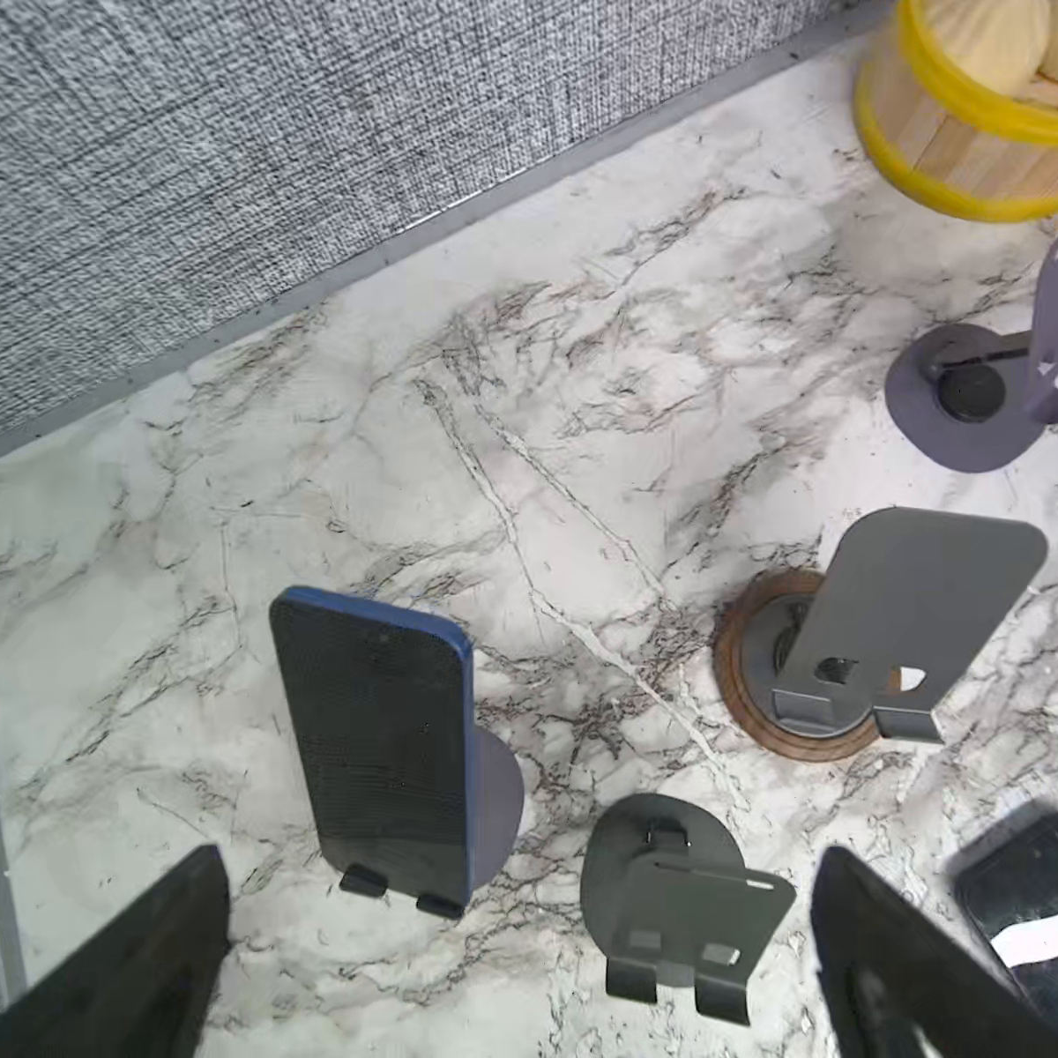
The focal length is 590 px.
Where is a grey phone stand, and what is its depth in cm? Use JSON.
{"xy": [681, 916], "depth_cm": 22.0}
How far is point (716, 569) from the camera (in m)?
0.33
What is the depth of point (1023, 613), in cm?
31.1
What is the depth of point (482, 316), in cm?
38.1
